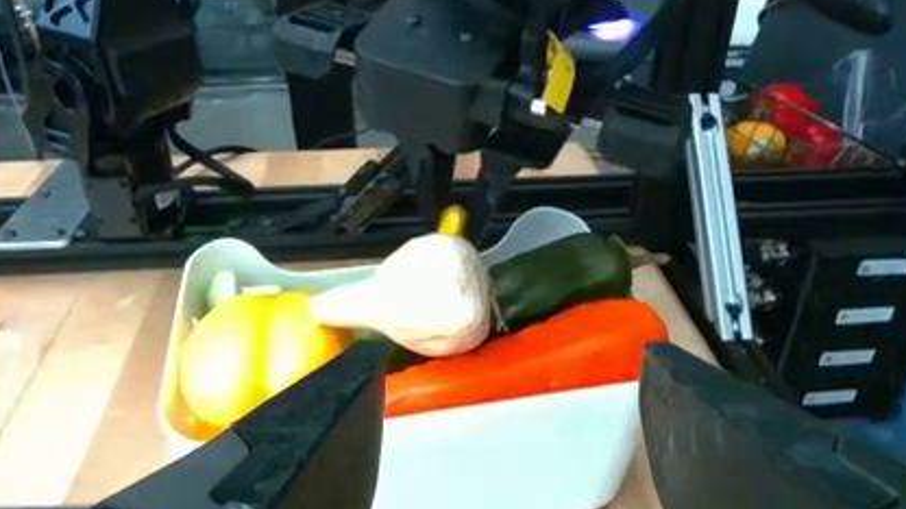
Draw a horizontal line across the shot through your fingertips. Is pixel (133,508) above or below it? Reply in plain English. Pixel (133,508) appears below the fingertips in the shot.
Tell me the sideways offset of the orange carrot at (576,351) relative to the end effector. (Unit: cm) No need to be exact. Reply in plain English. Relative to the jaws, the side-to-side position of the orange carrot at (576,351) is 3cm to the right.
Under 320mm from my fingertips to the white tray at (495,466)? yes
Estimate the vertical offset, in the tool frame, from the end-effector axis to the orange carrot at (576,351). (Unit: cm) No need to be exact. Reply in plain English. For the arm to point straight at the orange carrot at (576,351), its up/down shift in the end effector's frame is 7cm down.
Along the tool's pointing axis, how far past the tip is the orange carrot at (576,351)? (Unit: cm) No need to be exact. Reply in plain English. Measured along the approach axis, the fingertips are short of the orange carrot at (576,351) by 14cm.
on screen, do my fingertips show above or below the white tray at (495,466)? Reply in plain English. The fingertips appear above the white tray at (495,466) in the shot.
